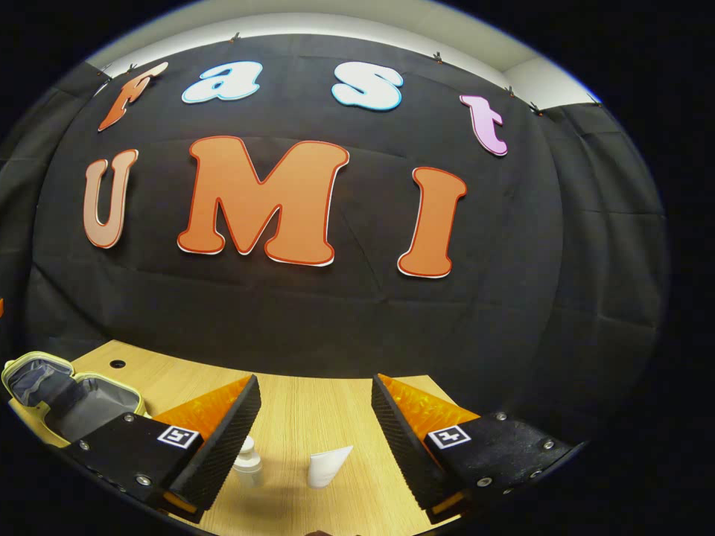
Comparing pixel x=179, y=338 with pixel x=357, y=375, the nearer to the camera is pixel x=179, y=338.
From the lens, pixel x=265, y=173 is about 456 mm away.
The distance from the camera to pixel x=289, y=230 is 498 mm.
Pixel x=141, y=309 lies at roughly 455 mm from the camera.
